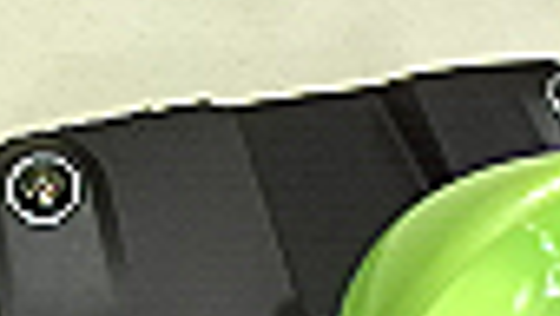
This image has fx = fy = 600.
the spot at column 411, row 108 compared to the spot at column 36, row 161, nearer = The spot at column 36, row 161.
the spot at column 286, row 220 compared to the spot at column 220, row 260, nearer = The spot at column 220, row 260.
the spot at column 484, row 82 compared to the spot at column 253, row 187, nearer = The spot at column 253, row 187.
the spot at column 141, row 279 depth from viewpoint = 449 millimeters.
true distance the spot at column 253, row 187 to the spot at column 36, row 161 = 178 millimeters.
